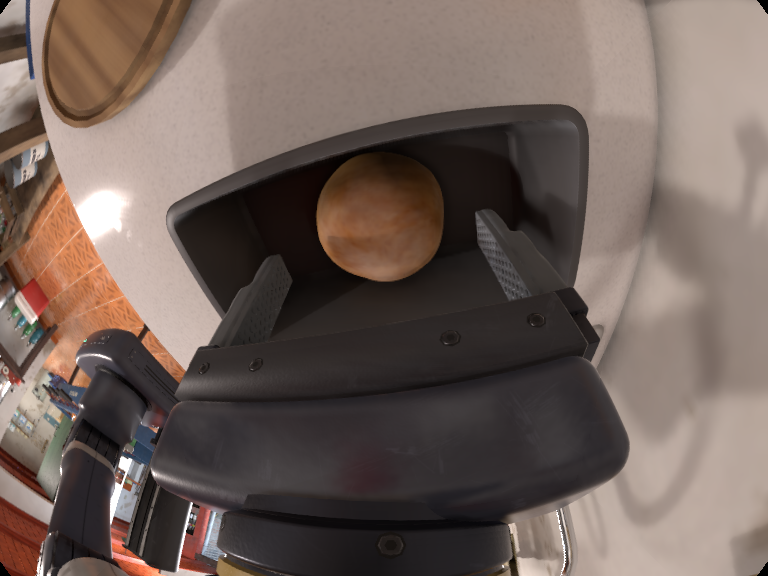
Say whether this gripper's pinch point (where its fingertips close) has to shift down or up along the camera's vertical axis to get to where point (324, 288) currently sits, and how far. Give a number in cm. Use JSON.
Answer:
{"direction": "down", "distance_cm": 2.3}

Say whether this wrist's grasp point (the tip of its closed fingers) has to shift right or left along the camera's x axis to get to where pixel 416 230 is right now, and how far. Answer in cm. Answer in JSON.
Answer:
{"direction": "right", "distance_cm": 2.3}

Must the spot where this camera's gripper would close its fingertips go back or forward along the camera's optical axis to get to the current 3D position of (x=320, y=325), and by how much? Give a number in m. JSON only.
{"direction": "forward", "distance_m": 0.048}

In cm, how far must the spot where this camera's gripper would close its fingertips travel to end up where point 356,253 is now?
1.7

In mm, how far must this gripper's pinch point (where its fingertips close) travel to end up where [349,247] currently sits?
19

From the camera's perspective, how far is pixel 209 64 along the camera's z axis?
0.434ft

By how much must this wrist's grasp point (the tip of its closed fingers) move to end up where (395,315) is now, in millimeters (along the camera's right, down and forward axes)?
(12, 41, 38)

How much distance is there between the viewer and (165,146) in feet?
0.545

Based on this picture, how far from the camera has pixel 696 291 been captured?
141mm

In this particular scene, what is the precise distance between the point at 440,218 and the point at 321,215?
0.073m

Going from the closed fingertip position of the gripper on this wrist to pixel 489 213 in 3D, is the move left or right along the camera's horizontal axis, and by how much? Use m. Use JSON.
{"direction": "right", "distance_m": 0.057}

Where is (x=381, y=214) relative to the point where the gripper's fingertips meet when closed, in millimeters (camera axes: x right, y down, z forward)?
(3, -18, -2)

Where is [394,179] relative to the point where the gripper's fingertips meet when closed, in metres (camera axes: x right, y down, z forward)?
(0.010, -0.038, -0.004)

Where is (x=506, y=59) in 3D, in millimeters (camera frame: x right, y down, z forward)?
(83, -155, 136)

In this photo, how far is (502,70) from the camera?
141 millimetres

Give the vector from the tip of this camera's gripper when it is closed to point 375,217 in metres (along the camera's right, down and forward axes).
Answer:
(-0.001, -0.016, -0.001)

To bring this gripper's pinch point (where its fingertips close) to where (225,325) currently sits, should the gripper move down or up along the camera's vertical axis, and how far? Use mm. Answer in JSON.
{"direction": "down", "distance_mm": 39}

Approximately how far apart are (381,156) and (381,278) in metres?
0.077

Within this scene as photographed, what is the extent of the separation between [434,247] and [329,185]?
76 mm

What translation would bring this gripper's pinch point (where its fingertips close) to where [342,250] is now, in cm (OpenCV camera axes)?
(-2.1, 0.0, 1.3)
